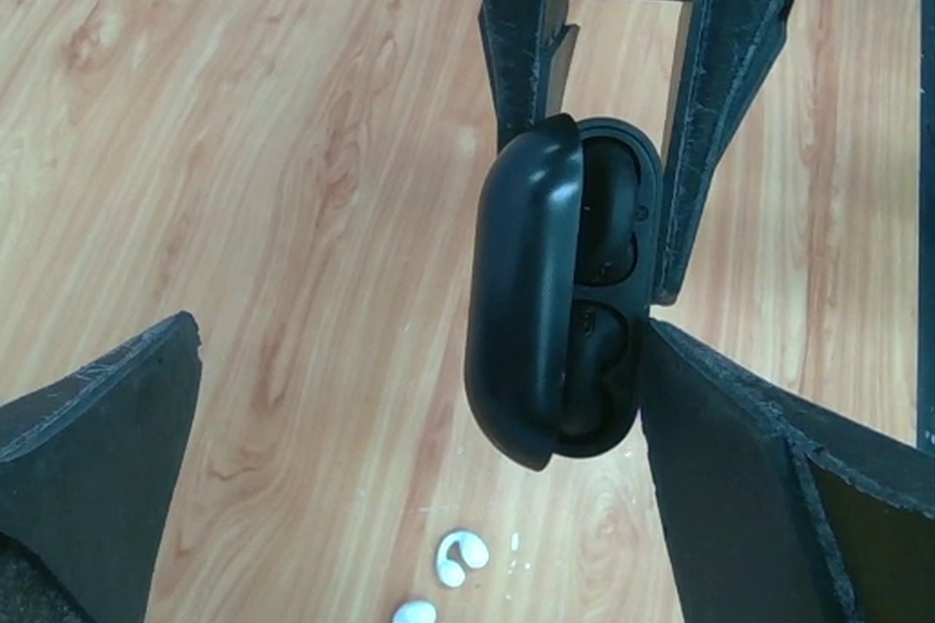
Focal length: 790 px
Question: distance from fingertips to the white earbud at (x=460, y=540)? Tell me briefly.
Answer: Estimated at 29.0 centimetres.

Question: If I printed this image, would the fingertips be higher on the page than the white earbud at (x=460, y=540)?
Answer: Yes.

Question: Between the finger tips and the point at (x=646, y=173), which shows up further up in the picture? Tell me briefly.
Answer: The point at (x=646, y=173) is further up in the picture.

